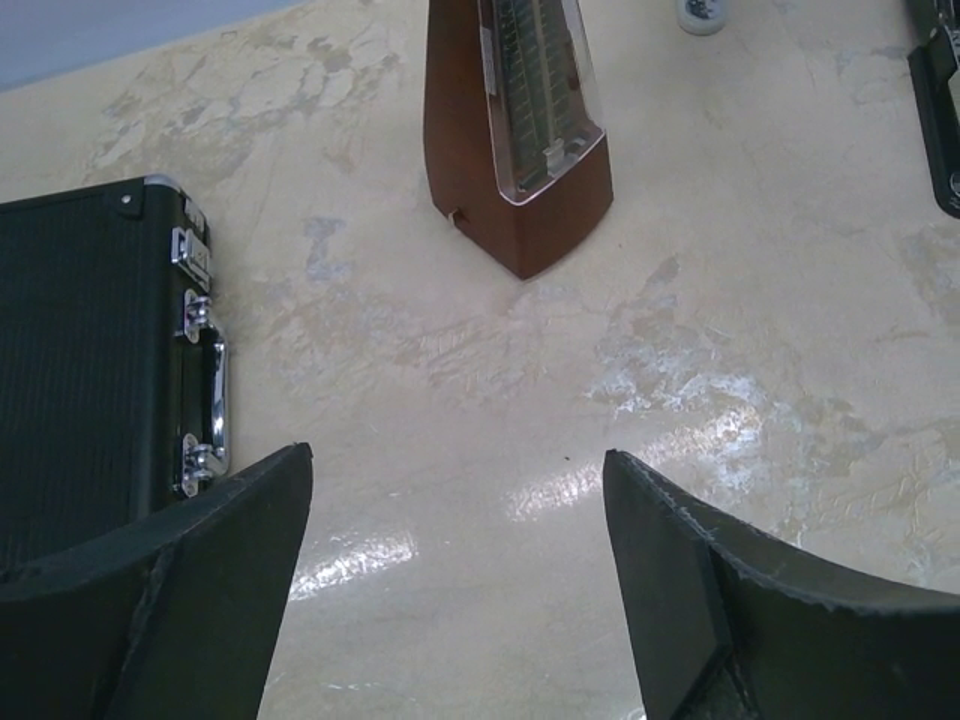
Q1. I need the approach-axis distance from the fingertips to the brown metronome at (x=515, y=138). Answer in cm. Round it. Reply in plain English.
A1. The along-axis distance from the fingertips to the brown metronome at (x=515, y=138) works out to 22 cm.

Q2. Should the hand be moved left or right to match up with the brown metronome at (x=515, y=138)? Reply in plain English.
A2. Horizontally, the brown metronome at (x=515, y=138) is offset from the gripper to the right.

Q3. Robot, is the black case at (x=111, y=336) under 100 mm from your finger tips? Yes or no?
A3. no

